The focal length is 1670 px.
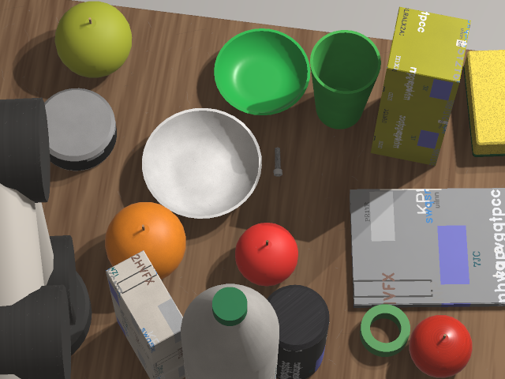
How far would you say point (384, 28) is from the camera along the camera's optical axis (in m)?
2.721

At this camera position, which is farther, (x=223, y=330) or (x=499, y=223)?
(x=499, y=223)

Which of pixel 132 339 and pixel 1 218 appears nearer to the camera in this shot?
pixel 1 218

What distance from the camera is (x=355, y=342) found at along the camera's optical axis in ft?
5.657

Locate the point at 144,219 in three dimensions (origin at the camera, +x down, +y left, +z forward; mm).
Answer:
(30, 109, 1692)

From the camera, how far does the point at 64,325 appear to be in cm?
138.1

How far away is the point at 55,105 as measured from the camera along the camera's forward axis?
1782mm

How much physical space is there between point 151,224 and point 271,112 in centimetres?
19.9

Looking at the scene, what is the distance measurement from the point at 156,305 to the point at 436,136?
0.362 metres

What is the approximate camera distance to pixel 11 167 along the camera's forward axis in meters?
1.366

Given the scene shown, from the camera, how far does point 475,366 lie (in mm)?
1716

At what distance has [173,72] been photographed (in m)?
1.837

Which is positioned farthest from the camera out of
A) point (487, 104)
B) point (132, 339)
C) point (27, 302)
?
point (487, 104)

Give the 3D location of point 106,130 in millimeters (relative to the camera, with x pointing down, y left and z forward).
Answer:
(-62, 155, 1772)

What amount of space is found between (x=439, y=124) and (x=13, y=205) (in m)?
0.510

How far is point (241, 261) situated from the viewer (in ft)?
5.604

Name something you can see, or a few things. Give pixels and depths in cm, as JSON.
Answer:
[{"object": "bowl", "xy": [262, 72], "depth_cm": 183.3}, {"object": "bolt", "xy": [278, 170], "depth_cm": 178.5}]

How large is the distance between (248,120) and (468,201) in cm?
25.4
